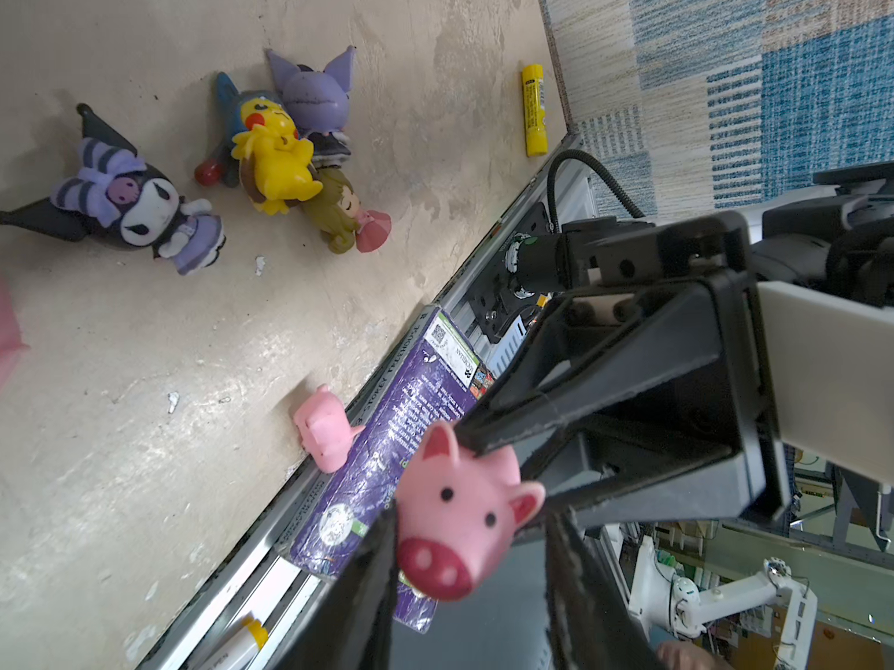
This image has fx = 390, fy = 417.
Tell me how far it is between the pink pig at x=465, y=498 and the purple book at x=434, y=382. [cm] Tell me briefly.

~23 cm

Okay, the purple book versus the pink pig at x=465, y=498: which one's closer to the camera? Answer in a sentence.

The pink pig is closer to the camera.

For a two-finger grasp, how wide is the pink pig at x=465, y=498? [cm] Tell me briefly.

About 3 cm.

